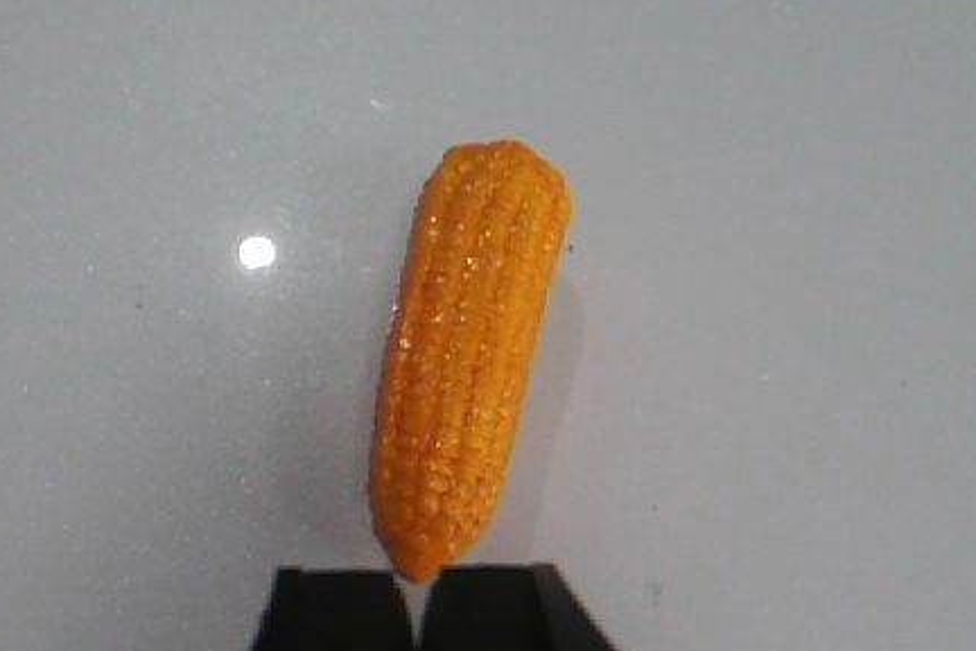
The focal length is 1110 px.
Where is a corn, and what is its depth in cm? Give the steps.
Position in the image: (493, 209)
Opposite edges: (403, 575), (511, 140)
Span in the image = sqrt((511 - 403)**2 + (575 - 140)**2) = 448 px
Real span ~ 13.3 cm
Distance from the camera = focal length * real span / span in the image = 1110 * 13.3 / 448 = 33.0 cm
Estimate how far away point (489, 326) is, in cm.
31.1
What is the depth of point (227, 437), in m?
0.337
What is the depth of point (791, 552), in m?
0.321
